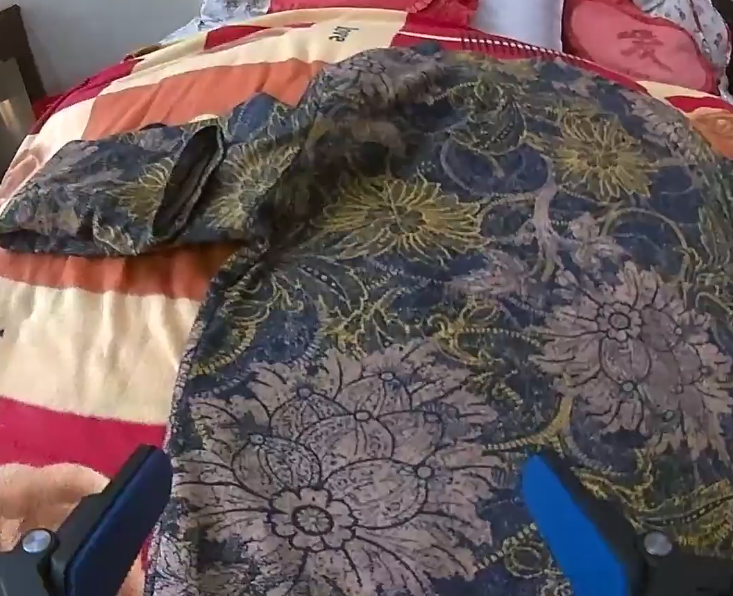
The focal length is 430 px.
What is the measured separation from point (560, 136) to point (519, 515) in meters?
0.271

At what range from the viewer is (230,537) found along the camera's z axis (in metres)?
0.152

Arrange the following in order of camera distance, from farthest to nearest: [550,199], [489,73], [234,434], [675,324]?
[489,73] > [550,199] > [675,324] > [234,434]

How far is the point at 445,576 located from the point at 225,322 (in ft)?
0.545

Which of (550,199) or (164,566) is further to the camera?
(550,199)

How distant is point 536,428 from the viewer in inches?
6.99

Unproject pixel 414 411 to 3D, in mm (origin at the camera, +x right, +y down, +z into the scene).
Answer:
(22, 51, 188)

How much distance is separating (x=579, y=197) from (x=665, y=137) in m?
0.151

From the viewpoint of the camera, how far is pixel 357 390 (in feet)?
0.642

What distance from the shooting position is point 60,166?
0.275 meters

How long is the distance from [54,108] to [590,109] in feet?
1.943

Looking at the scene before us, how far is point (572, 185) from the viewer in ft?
0.897

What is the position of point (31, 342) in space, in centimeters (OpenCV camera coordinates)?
(-21.0, 2.4, 20.5)

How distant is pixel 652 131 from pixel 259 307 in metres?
0.358

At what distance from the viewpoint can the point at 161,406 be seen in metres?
0.194

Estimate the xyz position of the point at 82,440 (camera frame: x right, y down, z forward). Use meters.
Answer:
(-0.148, 0.072, 0.177)

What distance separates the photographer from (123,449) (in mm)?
178

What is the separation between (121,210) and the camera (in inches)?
9.67

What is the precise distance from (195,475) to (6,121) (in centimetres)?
197.9

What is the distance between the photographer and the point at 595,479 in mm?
155

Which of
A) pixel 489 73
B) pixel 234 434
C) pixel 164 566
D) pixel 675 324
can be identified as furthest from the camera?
pixel 489 73

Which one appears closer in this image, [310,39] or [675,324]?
[675,324]

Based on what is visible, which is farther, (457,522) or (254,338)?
(254,338)
